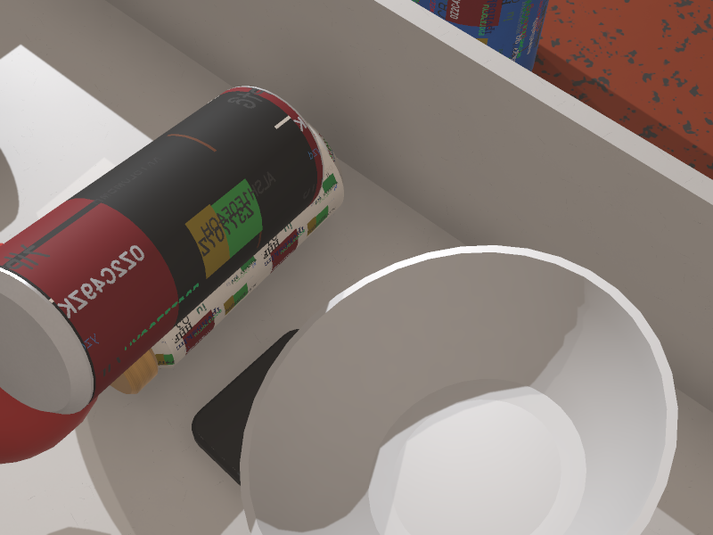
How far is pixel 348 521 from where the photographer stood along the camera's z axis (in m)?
0.337

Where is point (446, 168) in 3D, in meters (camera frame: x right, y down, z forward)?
(0.039, -0.043, 0.457)

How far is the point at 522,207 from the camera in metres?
0.437

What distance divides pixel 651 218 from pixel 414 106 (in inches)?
4.42

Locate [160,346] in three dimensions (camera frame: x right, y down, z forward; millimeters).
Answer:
(-78, 32, 415)

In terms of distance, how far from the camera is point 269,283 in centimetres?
47.6

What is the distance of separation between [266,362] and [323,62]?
13.6 cm

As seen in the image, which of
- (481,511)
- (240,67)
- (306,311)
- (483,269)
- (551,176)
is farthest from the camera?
(240,67)

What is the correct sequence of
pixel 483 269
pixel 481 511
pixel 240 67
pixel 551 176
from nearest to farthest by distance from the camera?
pixel 481 511
pixel 483 269
pixel 551 176
pixel 240 67

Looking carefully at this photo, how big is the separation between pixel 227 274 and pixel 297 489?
0.245 feet

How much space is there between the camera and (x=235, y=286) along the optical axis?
1.419ft

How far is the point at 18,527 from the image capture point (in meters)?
0.415

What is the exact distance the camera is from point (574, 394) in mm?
339

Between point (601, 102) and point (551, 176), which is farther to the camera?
point (601, 102)

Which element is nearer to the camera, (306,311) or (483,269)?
(483,269)

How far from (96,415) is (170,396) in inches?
1.26

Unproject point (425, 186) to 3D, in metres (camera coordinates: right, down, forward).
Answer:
(0.032, -0.037, 0.478)

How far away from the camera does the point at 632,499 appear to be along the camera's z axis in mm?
295

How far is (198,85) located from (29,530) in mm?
240

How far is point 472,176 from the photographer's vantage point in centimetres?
44.7

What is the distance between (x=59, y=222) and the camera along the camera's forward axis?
309 millimetres

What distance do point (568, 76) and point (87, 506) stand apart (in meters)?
0.324
